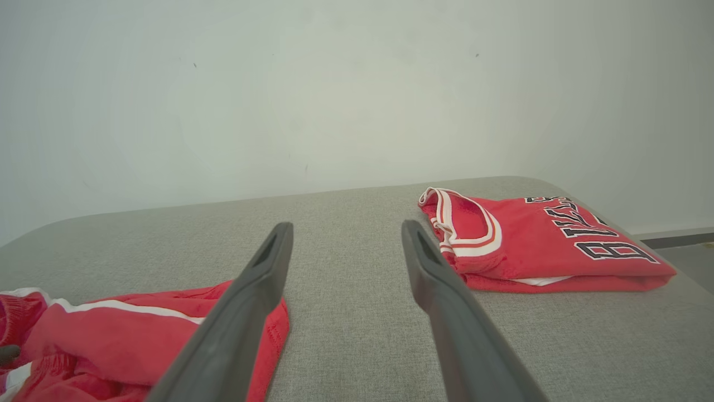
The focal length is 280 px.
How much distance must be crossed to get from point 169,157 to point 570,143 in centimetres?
95.7

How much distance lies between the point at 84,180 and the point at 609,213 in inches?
54.51

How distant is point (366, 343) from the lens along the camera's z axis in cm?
23.2

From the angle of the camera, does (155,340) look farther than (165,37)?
No

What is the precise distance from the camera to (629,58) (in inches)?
21.26

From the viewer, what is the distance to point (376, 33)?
0.535m

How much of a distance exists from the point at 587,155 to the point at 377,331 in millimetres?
712

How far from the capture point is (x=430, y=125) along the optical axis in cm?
61.5

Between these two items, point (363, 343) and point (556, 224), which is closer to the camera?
point (363, 343)

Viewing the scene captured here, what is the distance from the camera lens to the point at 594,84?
22.25 inches

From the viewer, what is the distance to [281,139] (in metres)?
0.634

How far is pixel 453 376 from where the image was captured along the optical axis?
6.2 cm

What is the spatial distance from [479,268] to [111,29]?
2.639 ft

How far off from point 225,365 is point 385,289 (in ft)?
0.756

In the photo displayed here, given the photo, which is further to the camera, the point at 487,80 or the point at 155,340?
the point at 487,80

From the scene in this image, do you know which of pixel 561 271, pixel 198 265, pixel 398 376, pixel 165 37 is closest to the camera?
pixel 398 376

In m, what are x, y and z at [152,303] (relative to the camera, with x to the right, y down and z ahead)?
(-0.196, 0.078, 0.256)

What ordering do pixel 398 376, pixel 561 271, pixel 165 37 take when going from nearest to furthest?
pixel 398 376 < pixel 561 271 < pixel 165 37

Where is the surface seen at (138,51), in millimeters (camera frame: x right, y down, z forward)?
(-457, -357, 549)

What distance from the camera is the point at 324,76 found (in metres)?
0.571

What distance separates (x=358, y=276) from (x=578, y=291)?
217 mm

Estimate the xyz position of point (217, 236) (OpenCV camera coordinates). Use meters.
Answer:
(-0.204, 0.021, 0.395)

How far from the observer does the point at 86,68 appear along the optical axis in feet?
1.846
